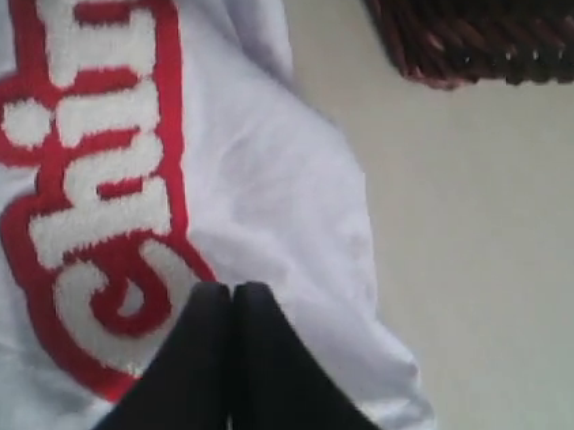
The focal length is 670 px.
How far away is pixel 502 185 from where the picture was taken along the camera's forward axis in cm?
47.2

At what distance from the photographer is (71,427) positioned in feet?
0.87

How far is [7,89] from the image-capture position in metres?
0.26

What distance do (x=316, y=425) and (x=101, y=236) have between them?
0.776 ft

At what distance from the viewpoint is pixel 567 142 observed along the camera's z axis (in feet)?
1.65

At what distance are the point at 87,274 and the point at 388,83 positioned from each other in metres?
0.22

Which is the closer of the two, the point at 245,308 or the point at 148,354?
the point at 245,308

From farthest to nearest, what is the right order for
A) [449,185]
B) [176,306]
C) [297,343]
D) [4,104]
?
[449,185], [176,306], [4,104], [297,343]

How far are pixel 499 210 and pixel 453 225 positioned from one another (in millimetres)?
43

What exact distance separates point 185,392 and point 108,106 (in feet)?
0.71

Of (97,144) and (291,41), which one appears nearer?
(97,144)

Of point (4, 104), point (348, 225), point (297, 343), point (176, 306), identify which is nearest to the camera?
point (297, 343)

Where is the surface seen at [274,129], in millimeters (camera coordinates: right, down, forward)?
(-6, -40, 314)

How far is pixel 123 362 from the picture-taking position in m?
0.28

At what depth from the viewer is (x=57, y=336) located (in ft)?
0.89

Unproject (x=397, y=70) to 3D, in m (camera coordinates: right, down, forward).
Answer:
(0.068, -0.088, 0.411)

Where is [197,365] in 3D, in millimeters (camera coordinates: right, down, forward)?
(-12, 19, 89)

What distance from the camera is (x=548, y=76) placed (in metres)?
0.35

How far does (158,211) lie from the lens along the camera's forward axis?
313mm

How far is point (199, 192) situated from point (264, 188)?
32mm

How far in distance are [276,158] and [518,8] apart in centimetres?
13.4

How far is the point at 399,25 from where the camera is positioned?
0.39 meters

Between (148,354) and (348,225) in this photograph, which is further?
(348,225)
